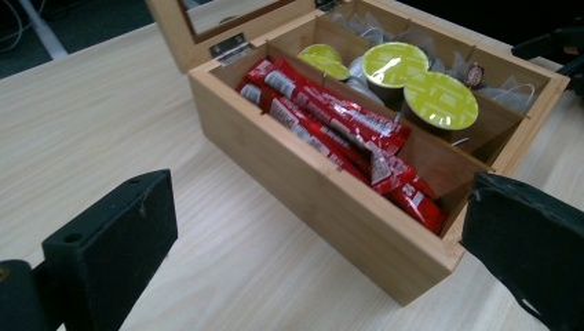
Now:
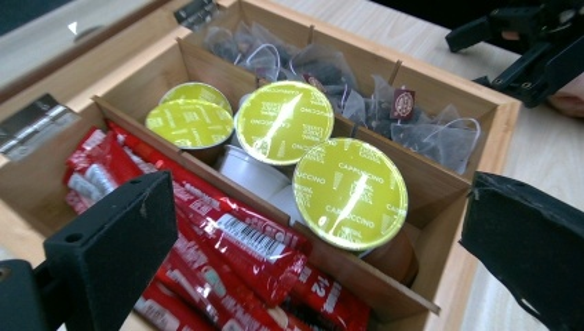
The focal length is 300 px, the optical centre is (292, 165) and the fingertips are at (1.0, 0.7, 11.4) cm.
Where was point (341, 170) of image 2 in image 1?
[435, 87]
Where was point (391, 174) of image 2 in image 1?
[468, 96]
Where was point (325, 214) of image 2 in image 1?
[425, 106]
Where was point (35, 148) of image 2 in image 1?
[232, 62]
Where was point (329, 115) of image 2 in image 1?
[425, 63]
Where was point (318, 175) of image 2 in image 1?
[420, 87]
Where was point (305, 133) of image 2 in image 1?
[408, 71]
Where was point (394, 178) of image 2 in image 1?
[470, 98]
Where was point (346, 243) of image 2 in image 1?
[437, 122]
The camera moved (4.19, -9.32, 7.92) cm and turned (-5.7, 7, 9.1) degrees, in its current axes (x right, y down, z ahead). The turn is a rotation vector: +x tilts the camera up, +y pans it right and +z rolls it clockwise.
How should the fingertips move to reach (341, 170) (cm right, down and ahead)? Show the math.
In image 1: (435, 87)
Lens distortion: small
With the camera's turn undone = (435, 87) rotated by (5.7, -7, -9.1) degrees = (380, 40)
Disparity in y = 40 - 170 = -130 px
Pixels from centre = 40 - 165 = -125 px
Depth = (focal length * move down - pixels from centre * move ahead) / disparity = (300 * (-9.32) - (-125) * 7.92) / (-130) = (-2796 - (-990)) / (-130) = -1806 / (-130) = 13.9 cm
Right of the camera = (x - centre x) * depth / focal length = (341 - 292) * 13.9 / 300 = 2.3 cm
Down from the camera = (y - centre y) * depth / focal length = (170 - 165) * 13.9 / 300 = 0.2 cm
Offset = (right, down, depth) - fingertips = (2.3, 0.2, 13.9) - (1.0, 0.7, 11.4) = (1.3, -0.5, 2.5) cm
Is that point where the fingertips would close? no
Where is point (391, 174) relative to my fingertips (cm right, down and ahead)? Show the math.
In image 1: (468, 96)
Lens distortion: small
With the camera's turn undone = (468, 96) rotated by (5.7, -7, -9.1) degrees = (412, 45)
Disparity in y = 45 - 174 = -129 px
Pixels from centre = 45 - 165 = -120 px
Depth = (focal length * move down - pixels from centre * move ahead) / disparity = (300 * (-9.32) - (-120) * 7.92) / (-129) = (-2796 - (-950.4)) / (-129) = -1845.6 / (-129) = 14.3 cm
Right of the camera = (x - centre x) * depth / focal length = (391 - 292) * 14.3 / 300 = 4.7 cm
Down from the camera = (y - centre y) * depth / focal length = (174 - 165) * 14.3 / 300 = 0.4 cm
Offset = (right, down, depth) - fingertips = (4.7, 0.4, 14.3) - (1.0, 0.7, 11.4) = (3.7, -0.3, 2.9) cm
Is that point where the fingertips would close? no
